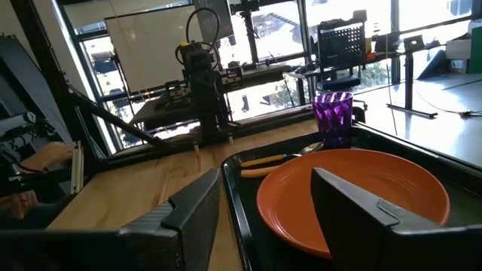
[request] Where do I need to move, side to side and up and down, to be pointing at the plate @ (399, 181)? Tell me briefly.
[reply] Roughly 0.222 metres right and 0.137 metres down.
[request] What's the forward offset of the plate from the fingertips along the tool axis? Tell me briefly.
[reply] 0.227 metres from the fingertips.
